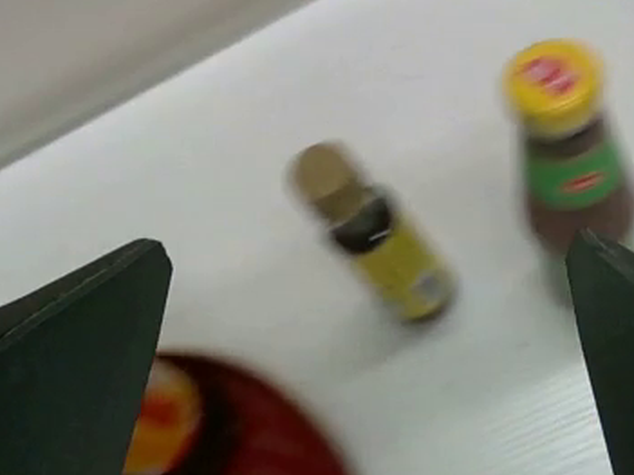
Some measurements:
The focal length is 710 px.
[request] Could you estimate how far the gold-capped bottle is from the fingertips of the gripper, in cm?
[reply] 19.4
